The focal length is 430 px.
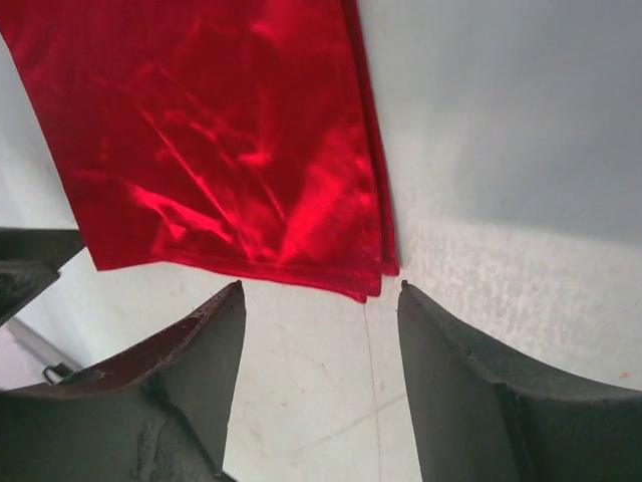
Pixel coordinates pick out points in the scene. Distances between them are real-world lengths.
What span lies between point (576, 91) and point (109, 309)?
427 mm

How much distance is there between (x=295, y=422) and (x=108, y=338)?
270 millimetres

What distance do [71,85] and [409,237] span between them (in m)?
0.23

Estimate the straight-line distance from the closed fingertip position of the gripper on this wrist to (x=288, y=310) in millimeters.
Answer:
102

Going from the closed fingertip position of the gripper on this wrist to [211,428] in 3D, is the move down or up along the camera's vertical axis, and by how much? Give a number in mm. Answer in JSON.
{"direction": "down", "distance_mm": 27}

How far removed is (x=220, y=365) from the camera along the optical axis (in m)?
0.11

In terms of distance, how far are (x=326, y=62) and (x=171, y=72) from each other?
0.313 ft

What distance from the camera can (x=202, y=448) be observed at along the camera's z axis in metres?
0.09

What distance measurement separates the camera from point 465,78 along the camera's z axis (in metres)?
0.14

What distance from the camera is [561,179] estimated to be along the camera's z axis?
0.13 meters

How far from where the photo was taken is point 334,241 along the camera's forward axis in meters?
0.20

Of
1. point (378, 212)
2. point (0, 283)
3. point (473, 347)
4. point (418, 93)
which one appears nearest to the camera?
point (473, 347)

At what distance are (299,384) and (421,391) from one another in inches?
7.01

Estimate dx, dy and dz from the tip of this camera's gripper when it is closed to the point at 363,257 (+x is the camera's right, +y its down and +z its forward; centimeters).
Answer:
(1.8, -1.0, 3.7)

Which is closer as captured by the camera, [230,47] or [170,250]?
[230,47]

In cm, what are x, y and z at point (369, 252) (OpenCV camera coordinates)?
(2.1, 0.5, 18.2)

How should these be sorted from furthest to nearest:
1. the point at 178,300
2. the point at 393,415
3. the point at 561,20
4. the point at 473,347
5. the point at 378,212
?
the point at 178,300 > the point at 393,415 > the point at 378,212 > the point at 561,20 > the point at 473,347

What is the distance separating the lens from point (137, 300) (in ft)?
1.21

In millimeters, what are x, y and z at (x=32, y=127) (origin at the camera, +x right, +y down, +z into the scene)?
(-227, -90, 340)

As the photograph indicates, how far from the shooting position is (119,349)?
0.46 m

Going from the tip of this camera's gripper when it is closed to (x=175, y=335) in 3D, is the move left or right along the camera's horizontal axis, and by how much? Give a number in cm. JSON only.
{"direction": "left", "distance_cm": 3.2}

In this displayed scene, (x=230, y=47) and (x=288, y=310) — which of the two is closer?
(x=230, y=47)

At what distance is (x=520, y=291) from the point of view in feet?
0.51

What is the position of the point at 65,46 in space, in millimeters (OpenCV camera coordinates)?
(-150, -114, 254)

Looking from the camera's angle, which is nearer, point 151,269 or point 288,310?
point 288,310

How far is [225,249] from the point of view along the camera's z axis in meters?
0.25
